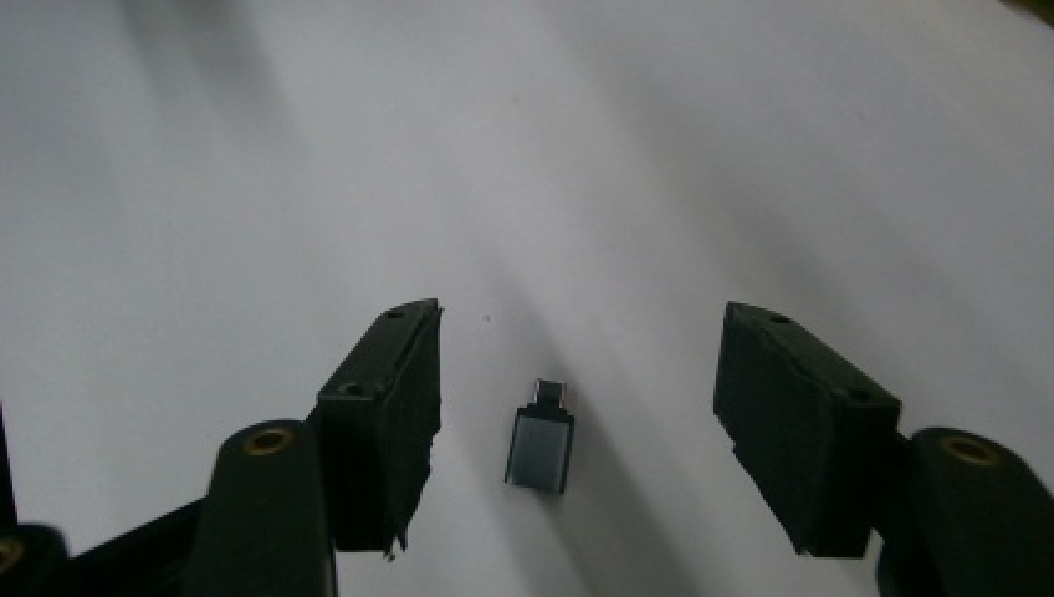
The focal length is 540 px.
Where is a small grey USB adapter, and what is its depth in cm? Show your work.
Pixel: (540, 436)
Edges: (533, 489), (550, 381)
Size in pixels = √((550 - 533)² + (489 - 381)²) = 109 px
Physical size ≈ 2.6 cm
Depth = focal length × physical size / size in pixels = 540 × 2.6 / 109 = 12.9 cm
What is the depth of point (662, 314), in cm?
14.4
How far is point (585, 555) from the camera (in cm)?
12.6
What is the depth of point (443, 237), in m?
0.158
